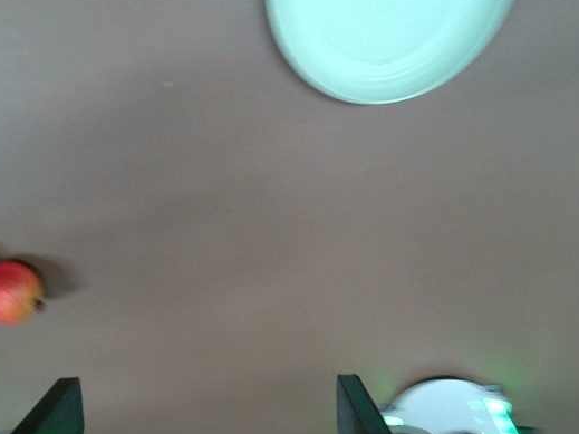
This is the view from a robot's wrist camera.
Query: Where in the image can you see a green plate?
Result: (392,18)
